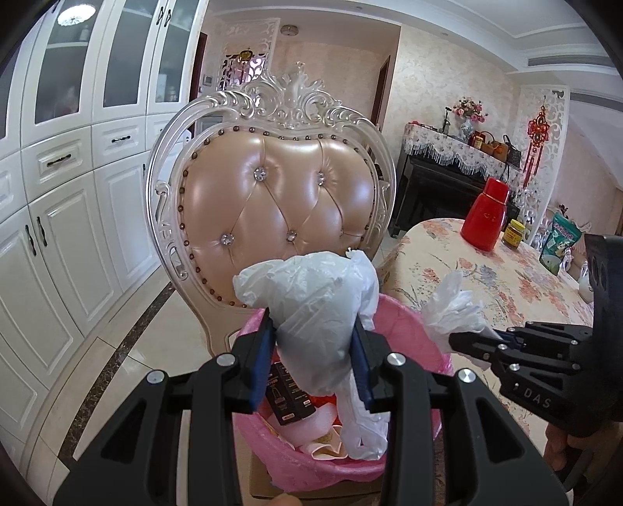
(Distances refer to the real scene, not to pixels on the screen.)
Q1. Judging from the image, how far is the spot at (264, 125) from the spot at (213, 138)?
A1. 0.3 feet

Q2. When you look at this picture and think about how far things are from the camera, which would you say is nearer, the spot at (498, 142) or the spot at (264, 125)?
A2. the spot at (264, 125)

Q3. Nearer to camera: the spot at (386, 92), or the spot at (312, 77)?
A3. the spot at (386, 92)

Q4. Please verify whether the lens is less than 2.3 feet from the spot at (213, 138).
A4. yes

